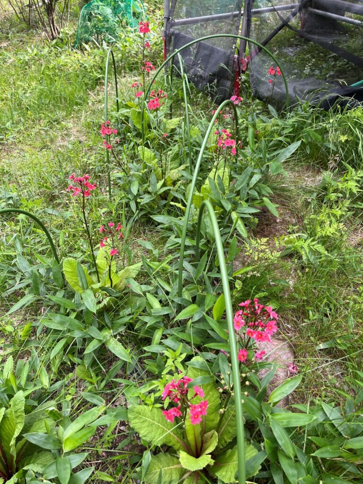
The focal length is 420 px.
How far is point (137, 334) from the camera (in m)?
1.297
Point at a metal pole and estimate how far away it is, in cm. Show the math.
Pixel: (232, 14)
Endpoints: (171, 23), (298, 4)
Size in the image = √((298 − 171)² + (23 − 4)²) = 128 px
Physical size ≈ 70.5 cm
Depth = focal length × physical size ÷ size in the image = 420 × 70.5 ÷ 128 = 231.3 cm
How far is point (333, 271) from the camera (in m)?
1.418
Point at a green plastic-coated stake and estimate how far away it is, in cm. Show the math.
Pixel: (194, 186)
Endpoints: (179, 309), (224, 100)
Size in the image = √((224 − 179)² + (309 − 100)²) = 214 px
Physical size ≈ 57.7 cm
Depth = focal length × physical size ÷ size in the image = 420 × 57.7 ÷ 214 = 113.2 cm
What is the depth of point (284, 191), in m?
1.726
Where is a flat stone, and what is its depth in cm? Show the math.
Pixel: (281, 362)
Endpoints: (275, 338), (280, 407)
Size in the image = √((280 − 275)² + (407 − 338)²) = 69 px
Physical size ≈ 20.3 cm
Depth = focal length × physical size ÷ size in the image = 420 × 20.3 ÷ 69 = 123.6 cm
